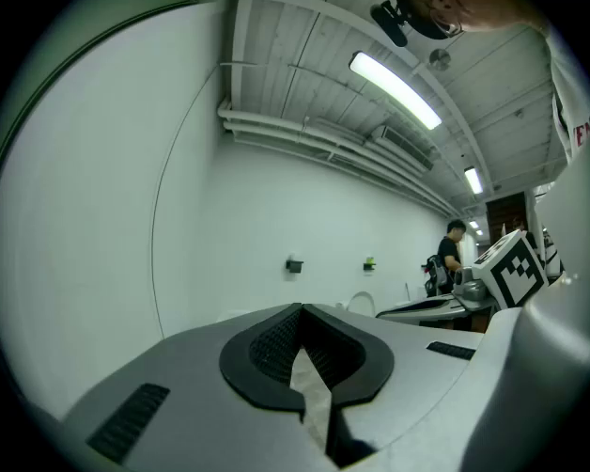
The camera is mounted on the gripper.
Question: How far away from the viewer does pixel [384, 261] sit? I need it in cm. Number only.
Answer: 207.1

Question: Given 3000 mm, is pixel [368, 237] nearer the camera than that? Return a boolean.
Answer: True

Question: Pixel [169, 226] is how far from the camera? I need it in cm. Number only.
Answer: 82.2

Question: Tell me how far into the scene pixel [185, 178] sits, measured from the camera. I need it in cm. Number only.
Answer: 93.3

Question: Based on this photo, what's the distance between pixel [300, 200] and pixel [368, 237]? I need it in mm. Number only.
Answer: 1192

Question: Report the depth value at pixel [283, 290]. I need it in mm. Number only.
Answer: 1540

